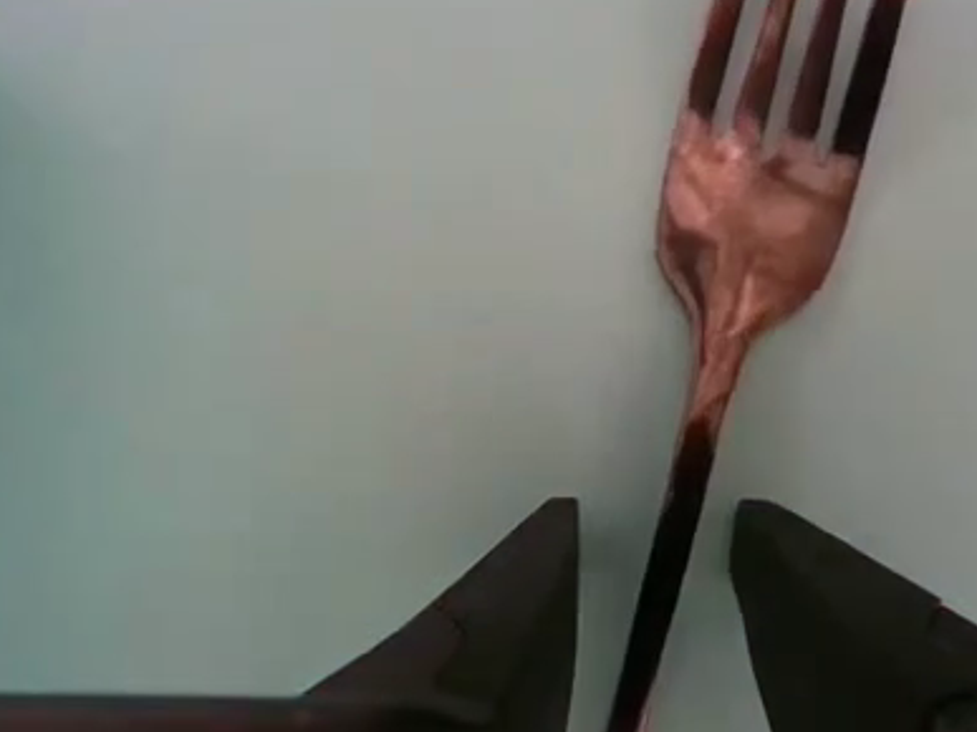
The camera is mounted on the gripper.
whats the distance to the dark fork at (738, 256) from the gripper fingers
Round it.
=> 4 centimeters
